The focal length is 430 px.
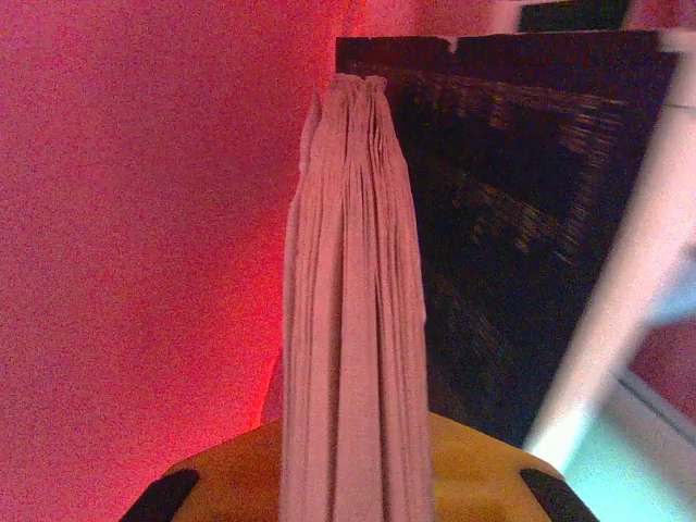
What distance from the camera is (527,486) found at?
0.191 feet

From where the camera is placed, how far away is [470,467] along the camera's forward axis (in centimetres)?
6.4

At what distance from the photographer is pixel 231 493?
0.06m

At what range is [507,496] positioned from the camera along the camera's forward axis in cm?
5.7

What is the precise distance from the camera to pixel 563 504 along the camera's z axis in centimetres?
5.4

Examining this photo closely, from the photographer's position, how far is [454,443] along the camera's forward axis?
0.229 ft

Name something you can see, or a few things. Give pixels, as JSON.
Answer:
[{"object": "dark textured cover", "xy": [511, 196]}, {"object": "book", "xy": [348, 272]}]

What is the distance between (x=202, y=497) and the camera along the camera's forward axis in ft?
0.19
